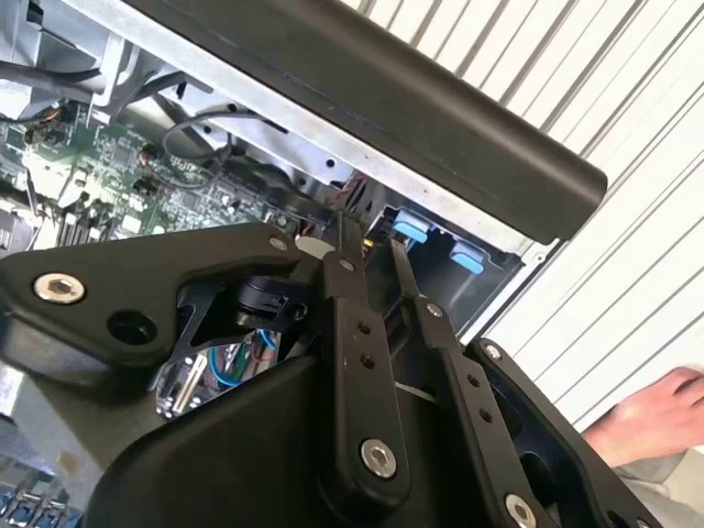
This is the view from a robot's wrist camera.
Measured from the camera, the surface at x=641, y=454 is 0.58 metres away.
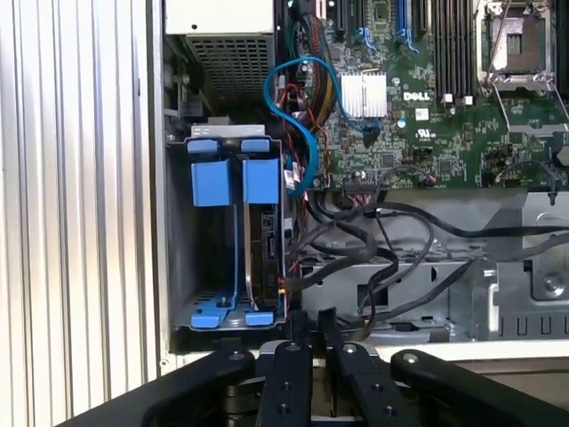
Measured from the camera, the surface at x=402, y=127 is 0.35 metres away.
